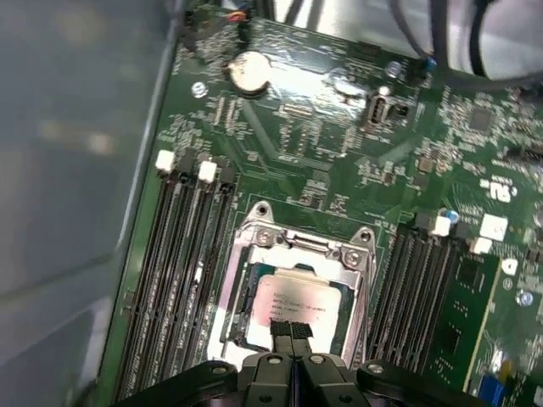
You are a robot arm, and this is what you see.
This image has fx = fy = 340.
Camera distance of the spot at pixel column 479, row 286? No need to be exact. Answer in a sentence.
It's roughly 154 millimetres from the lens.
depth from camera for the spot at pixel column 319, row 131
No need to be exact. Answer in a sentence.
The camera is 176 millimetres from the spot at pixel column 319, row 131.
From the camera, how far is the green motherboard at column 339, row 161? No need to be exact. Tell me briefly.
Maybe 177 millimetres.
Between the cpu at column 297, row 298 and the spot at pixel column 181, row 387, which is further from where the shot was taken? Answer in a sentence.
The cpu at column 297, row 298 is the farther one.
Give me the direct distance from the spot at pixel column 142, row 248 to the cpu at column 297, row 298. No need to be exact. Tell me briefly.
Approximately 84 millimetres.
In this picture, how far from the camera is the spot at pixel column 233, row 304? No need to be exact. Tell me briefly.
177 millimetres.
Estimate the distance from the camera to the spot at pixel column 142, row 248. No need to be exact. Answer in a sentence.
The camera is 176 millimetres from the spot at pixel column 142, row 248.
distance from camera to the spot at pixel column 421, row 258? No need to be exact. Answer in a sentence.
I'd say 176 millimetres.
